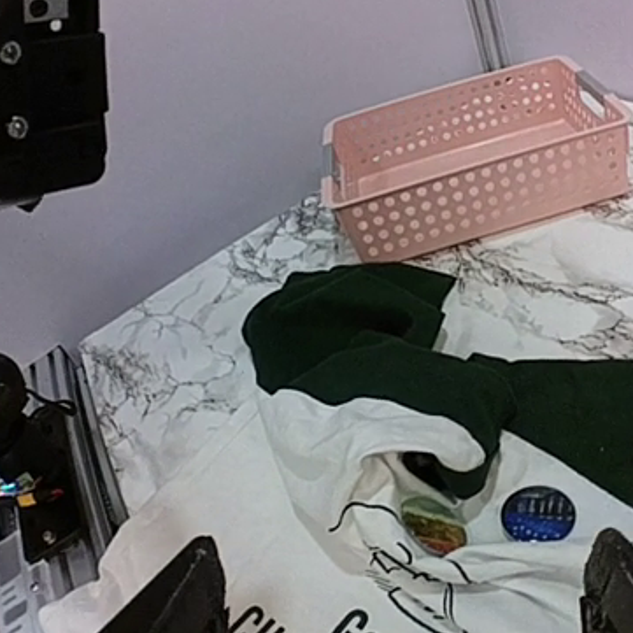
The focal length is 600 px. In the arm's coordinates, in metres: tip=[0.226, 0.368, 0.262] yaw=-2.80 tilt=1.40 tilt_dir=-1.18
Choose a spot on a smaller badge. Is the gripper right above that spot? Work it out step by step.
Smaller badge: pixel (537, 514)
Going straight down, the gripper lands: below the picture
Error right in the picture ≈ 0.016 m
Error up in the picture ≈ 0.132 m
Picture right, in the arm's axes = (cos(yaw), sin(yaw)) = (cos(-2.80), sin(-2.80)) = (-0.942, -0.335)
Picture up, in the arm's axes = (-sin(yaw), cos(yaw)) = (0.335, -0.942)
Move = error right * picture right + error up * picture up = 0.016 * (-0.942, -0.335) + 0.132 * (0.335, -0.942) = (0.029, -0.130) m
Target = tip + move = (0.226, 0.368) + (0.029, -0.130) = (0.255, 0.238) m
Length of the move = sqrt(0.029^2 + (-0.130)^2) = 0.133 m
Lined up (within 0.02 m)? 0.133 >= 0.02, so no
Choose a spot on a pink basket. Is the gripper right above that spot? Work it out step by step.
Pink basket: pixel (442, 192)
Going straight down, the gripper lands: below the picture
Error right in the picture ≈ -0.004 m
Error up in the picture ≈ 0.419 m
Picture right, in the arm's axes = (cos(yaw), sin(yaw)) = (cos(-2.80), sin(-2.80)) = (-0.942, -0.335)
Picture up, in the arm's axes = (-sin(yaw), cos(yaw)) = (0.335, -0.942)
Move = error right * picture right + error up * picture up = -0.004 * (-0.942, -0.335) + 0.419 * (0.335, -0.942) = (0.144, -0.393) m
Target = tip + move = (0.226, 0.368) + (0.144, -0.393) = (0.370, -0.025) m
Length of the move = sqrt(0.144^2 + (-0.393)^2) = 0.419 m
Lined up (within 0.02 m)? 0.419 >= 0.02, so no
